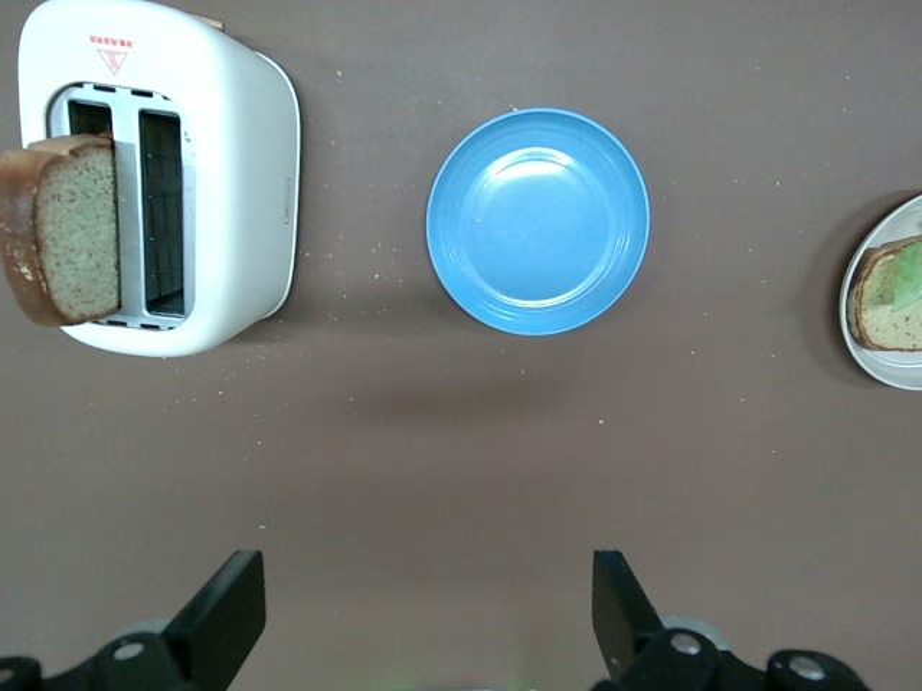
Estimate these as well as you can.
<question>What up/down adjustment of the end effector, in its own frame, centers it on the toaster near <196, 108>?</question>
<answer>up by 19.5 cm</answer>
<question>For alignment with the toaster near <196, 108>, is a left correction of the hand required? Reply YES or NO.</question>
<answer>YES</answer>
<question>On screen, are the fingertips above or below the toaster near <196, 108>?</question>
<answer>below</answer>
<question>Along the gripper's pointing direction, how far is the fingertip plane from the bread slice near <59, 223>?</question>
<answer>15.0 cm</answer>
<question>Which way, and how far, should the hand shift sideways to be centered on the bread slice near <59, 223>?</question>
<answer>left by 21.3 cm</answer>
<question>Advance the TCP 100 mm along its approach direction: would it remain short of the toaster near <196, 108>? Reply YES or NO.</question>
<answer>YES</answer>
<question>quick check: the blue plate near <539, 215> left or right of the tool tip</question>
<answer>right</answer>
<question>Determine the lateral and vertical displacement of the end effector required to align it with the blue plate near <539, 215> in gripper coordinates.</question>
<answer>right by 7.7 cm / up by 15.6 cm</answer>
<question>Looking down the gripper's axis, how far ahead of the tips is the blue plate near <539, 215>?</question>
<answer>36.0 cm</answer>
